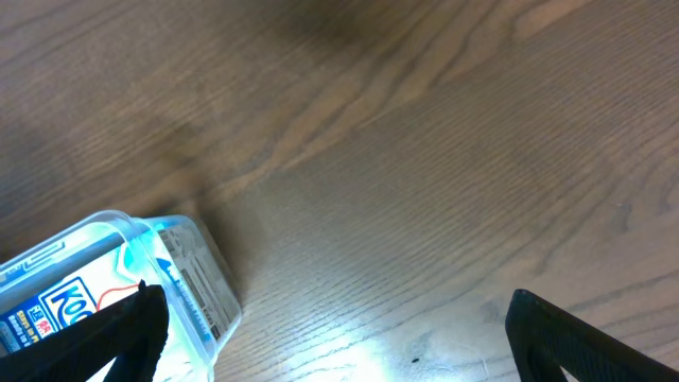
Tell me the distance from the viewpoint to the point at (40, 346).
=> Measured from the camera, the point at (40, 346) is 62 millimetres away.
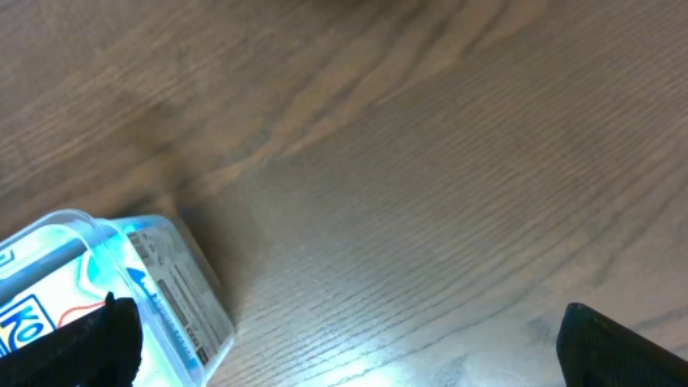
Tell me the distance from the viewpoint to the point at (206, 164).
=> Measured from the camera, the point at (206, 164) is 302 millimetres away.
